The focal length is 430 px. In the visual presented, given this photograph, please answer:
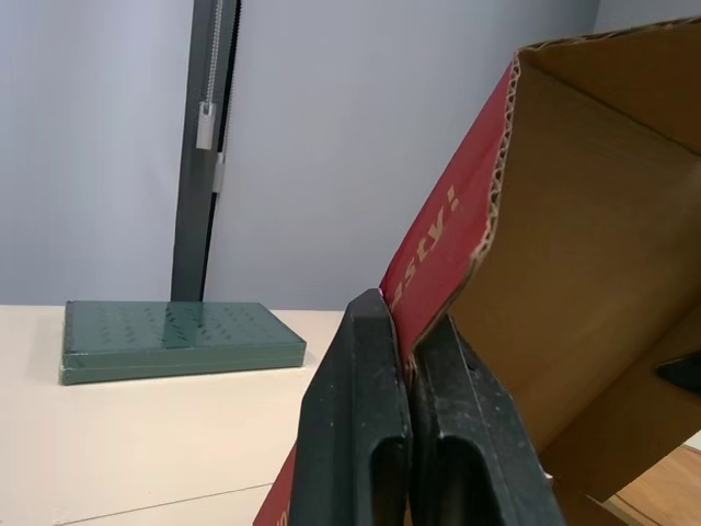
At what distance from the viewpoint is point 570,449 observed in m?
0.27

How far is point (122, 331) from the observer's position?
1.457 feet

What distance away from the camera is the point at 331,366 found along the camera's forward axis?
6.8 cm

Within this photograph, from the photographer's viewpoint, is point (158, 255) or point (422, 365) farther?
point (158, 255)

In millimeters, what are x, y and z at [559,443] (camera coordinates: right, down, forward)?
(134, 116, 275)

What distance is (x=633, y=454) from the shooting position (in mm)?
247

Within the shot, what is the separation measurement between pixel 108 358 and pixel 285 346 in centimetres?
17.8

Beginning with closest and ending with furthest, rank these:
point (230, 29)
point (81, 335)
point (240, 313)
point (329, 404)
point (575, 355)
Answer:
1. point (329, 404)
2. point (575, 355)
3. point (81, 335)
4. point (240, 313)
5. point (230, 29)

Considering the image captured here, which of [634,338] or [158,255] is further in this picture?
[158,255]

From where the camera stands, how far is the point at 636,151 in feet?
0.48

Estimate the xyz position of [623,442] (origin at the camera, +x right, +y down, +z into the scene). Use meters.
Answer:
(0.160, 0.105, 0.250)

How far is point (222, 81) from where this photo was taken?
77.0 centimetres

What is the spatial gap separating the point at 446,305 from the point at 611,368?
230mm

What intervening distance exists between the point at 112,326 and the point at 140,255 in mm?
366

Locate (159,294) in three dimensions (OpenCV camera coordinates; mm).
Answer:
(-362, 61, 815)

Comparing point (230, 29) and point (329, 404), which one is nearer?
point (329, 404)

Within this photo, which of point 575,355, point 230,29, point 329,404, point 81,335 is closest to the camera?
point 329,404

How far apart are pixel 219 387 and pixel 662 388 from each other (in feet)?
1.17

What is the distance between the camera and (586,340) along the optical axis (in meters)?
0.21

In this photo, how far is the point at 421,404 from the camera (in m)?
0.06

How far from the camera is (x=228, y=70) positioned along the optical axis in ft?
2.55

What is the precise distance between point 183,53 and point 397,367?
815 millimetres

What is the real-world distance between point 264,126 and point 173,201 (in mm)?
225
